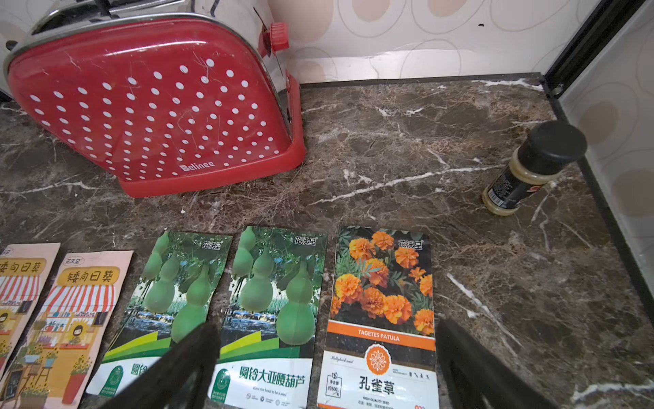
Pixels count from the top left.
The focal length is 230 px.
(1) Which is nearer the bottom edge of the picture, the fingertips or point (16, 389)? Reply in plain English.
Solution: Point (16, 389) is nearer the bottom of the picture than the fingertips.
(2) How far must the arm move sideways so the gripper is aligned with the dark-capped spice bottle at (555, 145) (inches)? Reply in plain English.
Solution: Probably 7.5 inches to the right.
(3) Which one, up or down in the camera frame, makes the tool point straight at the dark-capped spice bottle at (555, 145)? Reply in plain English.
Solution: Move the hand up.
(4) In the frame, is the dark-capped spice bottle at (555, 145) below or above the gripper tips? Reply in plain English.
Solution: The dark-capped spice bottle at (555, 145) appears above the gripper tips in the frame.
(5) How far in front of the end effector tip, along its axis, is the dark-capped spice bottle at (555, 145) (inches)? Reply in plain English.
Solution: 5.1 inches ahead.
